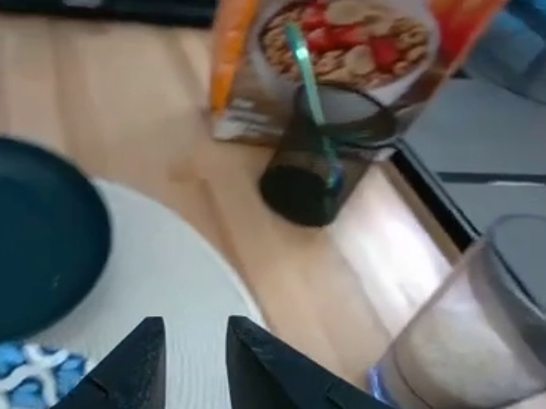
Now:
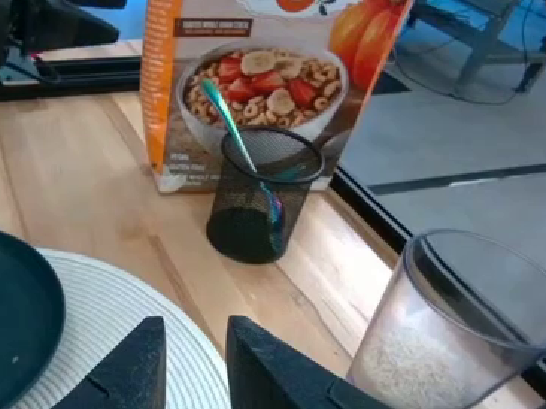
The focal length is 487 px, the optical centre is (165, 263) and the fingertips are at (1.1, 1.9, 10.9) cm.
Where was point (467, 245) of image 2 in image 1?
out of view
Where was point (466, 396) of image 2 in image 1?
[512, 390]
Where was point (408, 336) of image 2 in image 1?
[461, 322]
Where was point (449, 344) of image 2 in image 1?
[502, 336]
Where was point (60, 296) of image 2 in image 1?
[107, 226]
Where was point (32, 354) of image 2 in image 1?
[72, 281]
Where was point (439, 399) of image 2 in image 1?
[486, 387]
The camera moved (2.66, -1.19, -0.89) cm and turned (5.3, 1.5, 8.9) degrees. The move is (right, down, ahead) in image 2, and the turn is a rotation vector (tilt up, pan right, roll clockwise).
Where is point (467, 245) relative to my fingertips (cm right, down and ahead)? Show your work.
Match in image 1: out of view, so can't triangulate
Estimated depth ≈ 27.7 cm
Right of the camera ≈ 17.4 cm
Down from the camera ≈ -1.0 cm
Offset = (right, down, depth) − fingertips = (17.4, -1.0, 27.7) − (1.1, 1.9, 10.9) = (16.3, -2.9, 16.8) cm
Would closing now pinch that exact spot? no
